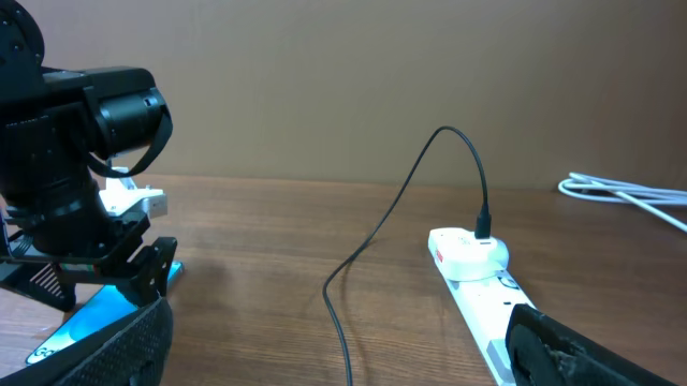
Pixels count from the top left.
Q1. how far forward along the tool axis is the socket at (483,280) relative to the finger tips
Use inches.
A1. 8.3 in ahead.

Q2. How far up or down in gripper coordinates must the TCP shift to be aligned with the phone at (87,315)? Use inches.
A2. The gripper should go 7.0 in down.

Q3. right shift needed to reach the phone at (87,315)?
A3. no

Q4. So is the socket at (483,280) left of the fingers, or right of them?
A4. My answer: right.

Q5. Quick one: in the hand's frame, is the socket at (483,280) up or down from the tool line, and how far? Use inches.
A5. Shift 6.1 in down.

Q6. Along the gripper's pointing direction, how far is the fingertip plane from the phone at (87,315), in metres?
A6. 0.181 m.

